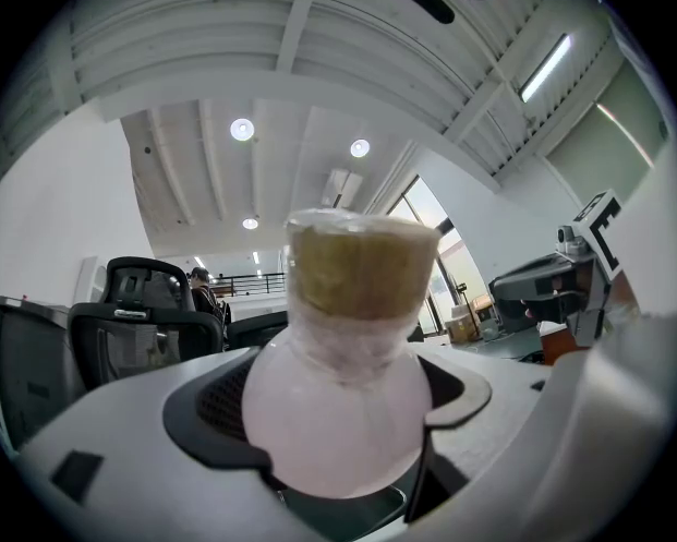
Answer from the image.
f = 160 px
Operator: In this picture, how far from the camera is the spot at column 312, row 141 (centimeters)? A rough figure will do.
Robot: That's 377 cm.
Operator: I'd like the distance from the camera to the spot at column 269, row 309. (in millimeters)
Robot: It's about 5117 mm away.
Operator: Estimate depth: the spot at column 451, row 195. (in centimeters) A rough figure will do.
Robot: 325 cm from the camera.
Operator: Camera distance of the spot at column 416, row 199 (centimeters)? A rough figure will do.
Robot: Looks like 453 cm.
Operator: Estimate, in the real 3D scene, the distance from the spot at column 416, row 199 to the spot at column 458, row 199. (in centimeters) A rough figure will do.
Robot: Close to 155 cm.
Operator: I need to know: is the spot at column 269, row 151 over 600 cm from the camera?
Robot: nope
